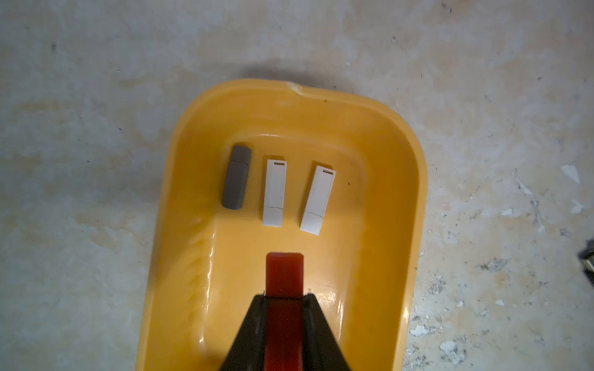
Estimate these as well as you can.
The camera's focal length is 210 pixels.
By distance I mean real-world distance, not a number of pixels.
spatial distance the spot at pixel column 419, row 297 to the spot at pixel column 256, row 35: 28 centimetres
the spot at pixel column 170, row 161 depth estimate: 13 centimetres
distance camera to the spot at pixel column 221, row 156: 19 centimetres
